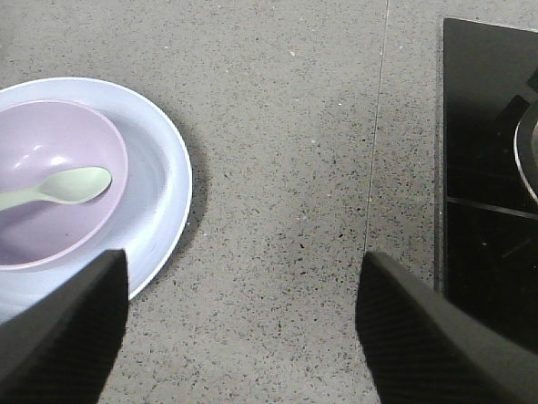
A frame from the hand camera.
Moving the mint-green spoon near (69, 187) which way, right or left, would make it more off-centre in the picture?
Left
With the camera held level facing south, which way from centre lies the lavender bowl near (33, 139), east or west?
East
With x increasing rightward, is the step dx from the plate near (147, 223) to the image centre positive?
Yes
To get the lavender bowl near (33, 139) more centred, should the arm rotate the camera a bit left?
Yes
